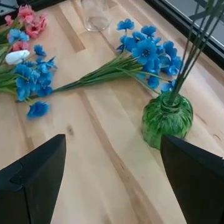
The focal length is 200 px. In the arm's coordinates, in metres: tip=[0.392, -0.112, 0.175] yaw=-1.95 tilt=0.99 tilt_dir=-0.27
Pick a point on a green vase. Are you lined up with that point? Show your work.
Green vase: pixel (168, 120)
Going straight down, the gripper lands at: (129, 206)
Error right in the picture: about 0.056 m
Error up in the picture: about 0.084 m
Picture right, in the arm's axes = (cos(yaw), sin(yaw)) = (cos(-1.95), sin(-1.95)) = (-0.370, -0.929)
Picture up, in the arm's axes = (-sin(yaw), cos(yaw)) = (0.929, -0.370)
Move = error right * picture right + error up * picture up = 0.056 * (-0.370, -0.929) + 0.084 * (0.929, -0.370) = (0.057, -0.083) m
Goal = tip + move = (0.392, -0.112) + (0.057, -0.083) = (0.449, -0.195) m
Distance to move = sqrt(0.057^2 + (-0.083)^2) = 0.101 m
Lined up (within 0.02 m)? 0.101 >= 0.02, so no
